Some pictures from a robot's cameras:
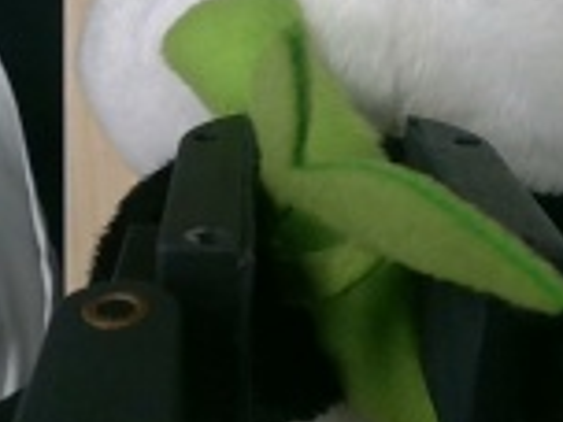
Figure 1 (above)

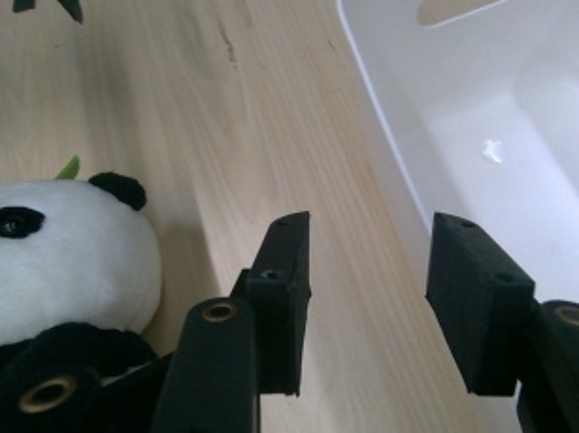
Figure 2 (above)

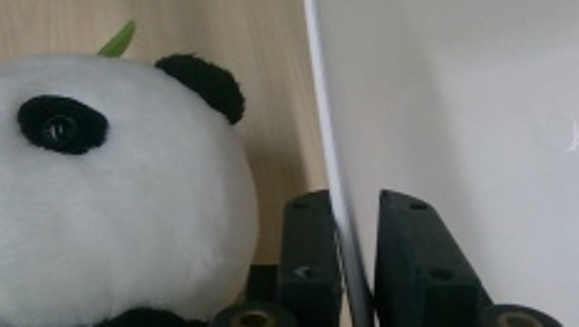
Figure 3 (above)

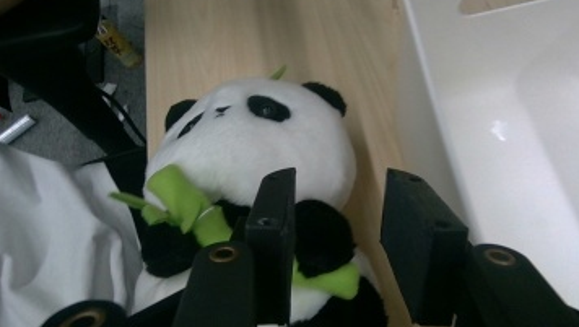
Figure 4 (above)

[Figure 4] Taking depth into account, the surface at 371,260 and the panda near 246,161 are 137 millimeters apart.
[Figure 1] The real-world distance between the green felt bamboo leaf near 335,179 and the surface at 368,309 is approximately 19 millimeters.
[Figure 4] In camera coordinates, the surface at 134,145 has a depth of 637 millimeters.
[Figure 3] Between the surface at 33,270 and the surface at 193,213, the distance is 47 millimeters.
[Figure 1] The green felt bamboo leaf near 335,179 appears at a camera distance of 84 millimeters.
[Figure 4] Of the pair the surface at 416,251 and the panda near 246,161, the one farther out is the panda near 246,161.
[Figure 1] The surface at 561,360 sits 71 millimeters from the camera.
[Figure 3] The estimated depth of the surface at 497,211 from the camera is 226 millimeters.
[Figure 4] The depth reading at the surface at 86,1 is 386 millimeters.
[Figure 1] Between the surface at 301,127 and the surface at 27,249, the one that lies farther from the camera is the surface at 27,249.
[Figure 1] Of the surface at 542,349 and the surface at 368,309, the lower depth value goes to the surface at 542,349.
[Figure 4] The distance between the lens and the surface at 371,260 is 267 millimeters.
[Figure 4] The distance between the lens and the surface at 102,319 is 57 millimeters.
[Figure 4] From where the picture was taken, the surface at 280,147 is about 200 millimeters away.
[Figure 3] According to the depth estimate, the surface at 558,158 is 227 millimeters from the camera.
